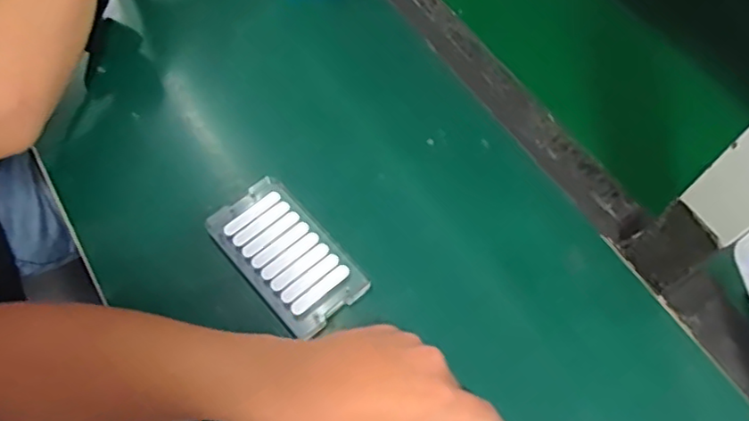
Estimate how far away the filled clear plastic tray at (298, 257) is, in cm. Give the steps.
Edges: (222, 207), (324, 328)
Real size ≈ 12.1 cm
Size in pixels = √((324 − 222)² + (328 − 207)²) = 158 px
Focal length ≈ 610 px
Depth = focal length × real size / size in pixels = 610 × 12.1 / 158 = 46.7 cm
